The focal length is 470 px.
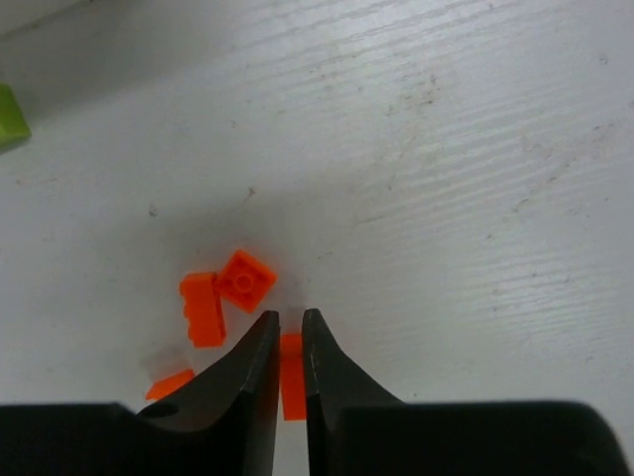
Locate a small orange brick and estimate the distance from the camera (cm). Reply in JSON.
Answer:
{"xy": [292, 387], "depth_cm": 15.0}

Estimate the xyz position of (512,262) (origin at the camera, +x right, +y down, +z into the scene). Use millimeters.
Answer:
(64, 8, 154)

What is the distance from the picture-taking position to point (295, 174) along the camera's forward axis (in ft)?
0.49

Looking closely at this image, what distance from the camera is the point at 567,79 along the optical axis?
14.2cm

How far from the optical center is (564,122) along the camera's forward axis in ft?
0.47

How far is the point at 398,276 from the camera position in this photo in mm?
155

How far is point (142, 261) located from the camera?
15.4 centimetres

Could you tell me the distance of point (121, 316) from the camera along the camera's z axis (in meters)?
0.16

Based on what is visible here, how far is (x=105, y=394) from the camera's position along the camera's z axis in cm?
16.5

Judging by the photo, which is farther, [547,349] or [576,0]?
[547,349]

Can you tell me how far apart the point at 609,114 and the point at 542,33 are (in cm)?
3.2

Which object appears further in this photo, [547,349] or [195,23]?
[547,349]

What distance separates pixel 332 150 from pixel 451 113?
0.123 feet

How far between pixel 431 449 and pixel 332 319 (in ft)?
0.42

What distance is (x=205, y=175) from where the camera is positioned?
0.486 ft

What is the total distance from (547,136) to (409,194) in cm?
4.5

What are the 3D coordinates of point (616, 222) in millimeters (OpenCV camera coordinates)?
(97, -5, 151)
